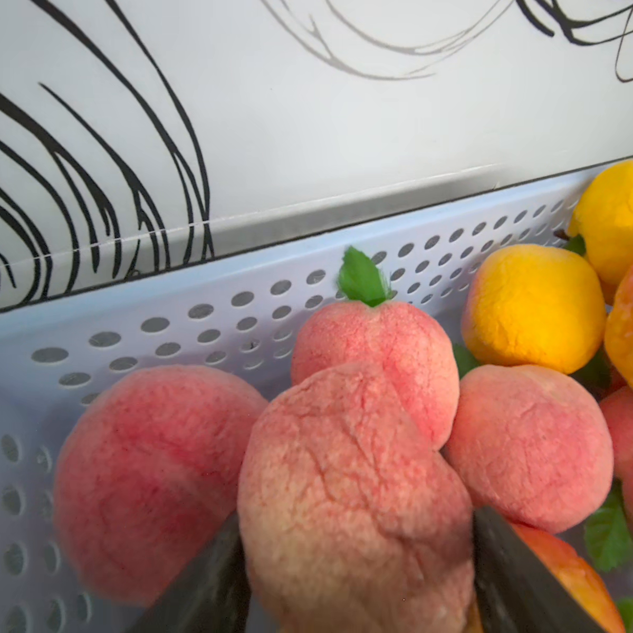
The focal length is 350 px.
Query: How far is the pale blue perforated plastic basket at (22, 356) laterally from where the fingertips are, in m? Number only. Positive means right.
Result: -0.097
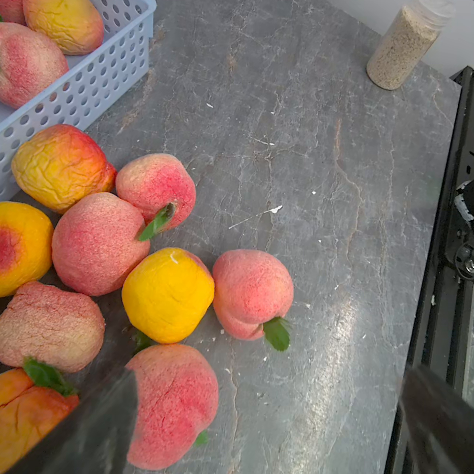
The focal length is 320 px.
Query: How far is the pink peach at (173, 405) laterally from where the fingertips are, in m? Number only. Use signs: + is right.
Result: -0.059
